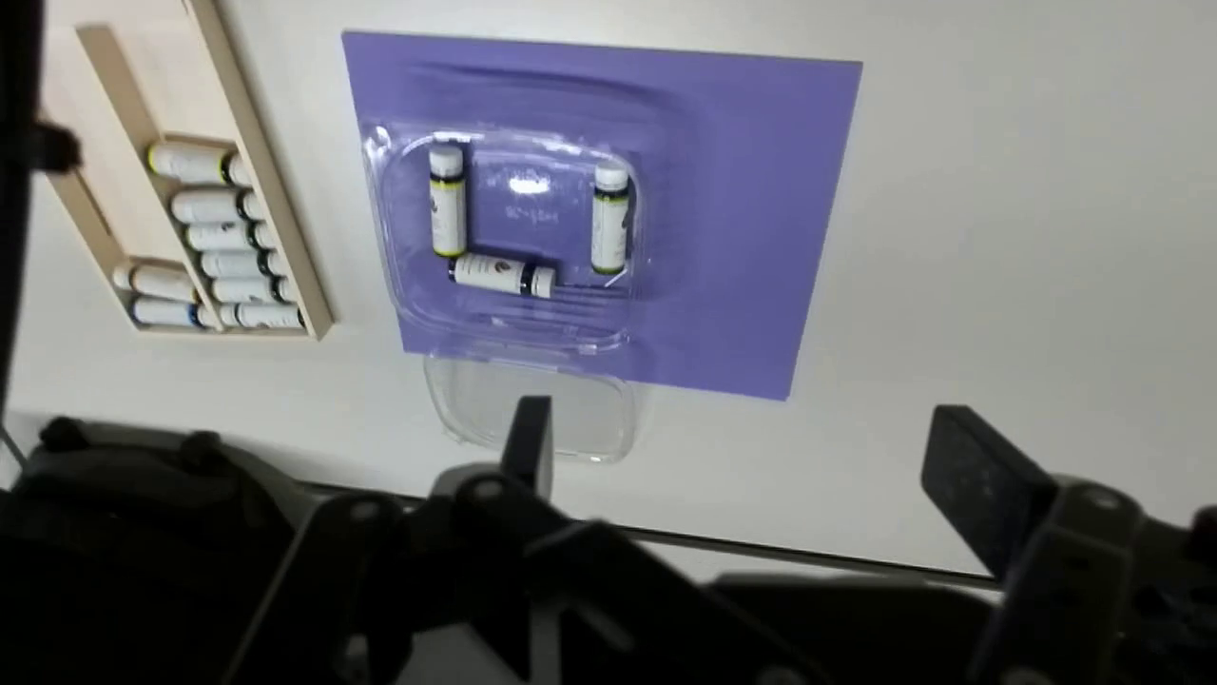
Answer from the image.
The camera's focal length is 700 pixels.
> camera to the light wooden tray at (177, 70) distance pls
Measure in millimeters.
Approximately 492 millimeters.
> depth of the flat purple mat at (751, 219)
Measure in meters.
Around 0.482 meters.
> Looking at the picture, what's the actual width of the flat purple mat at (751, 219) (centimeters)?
Looks like 33.0 centimeters.
